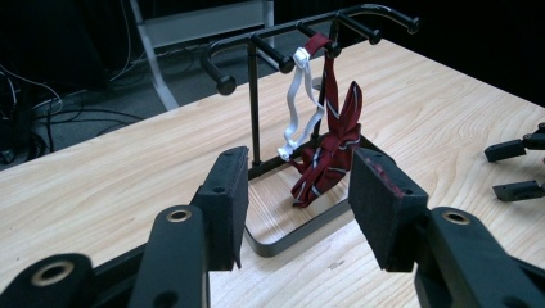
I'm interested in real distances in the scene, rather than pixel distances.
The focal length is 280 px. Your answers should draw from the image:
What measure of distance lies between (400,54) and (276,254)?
0.523m

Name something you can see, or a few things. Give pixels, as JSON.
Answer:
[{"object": "dark red bow tie", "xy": [330, 150]}]

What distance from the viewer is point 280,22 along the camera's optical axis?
228.9 cm

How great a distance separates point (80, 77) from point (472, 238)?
174.3cm

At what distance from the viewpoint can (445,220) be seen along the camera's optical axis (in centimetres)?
6.5

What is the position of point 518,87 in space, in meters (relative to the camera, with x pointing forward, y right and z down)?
(0.841, 0.747, -0.202)

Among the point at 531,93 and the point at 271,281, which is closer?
the point at 271,281

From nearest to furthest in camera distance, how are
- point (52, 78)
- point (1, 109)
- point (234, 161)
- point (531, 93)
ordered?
1. point (234, 161)
2. point (531, 93)
3. point (1, 109)
4. point (52, 78)

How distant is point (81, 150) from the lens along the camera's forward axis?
401mm

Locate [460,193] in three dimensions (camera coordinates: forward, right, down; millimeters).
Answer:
(343, 233, 48)

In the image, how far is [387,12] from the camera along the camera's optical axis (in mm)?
257

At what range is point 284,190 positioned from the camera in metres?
0.338

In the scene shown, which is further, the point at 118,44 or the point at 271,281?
the point at 118,44

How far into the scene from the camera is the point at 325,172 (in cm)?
29.2

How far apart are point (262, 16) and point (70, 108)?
124.2cm

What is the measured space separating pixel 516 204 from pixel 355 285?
0.231m

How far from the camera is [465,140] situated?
411 millimetres

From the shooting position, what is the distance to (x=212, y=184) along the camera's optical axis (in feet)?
0.256
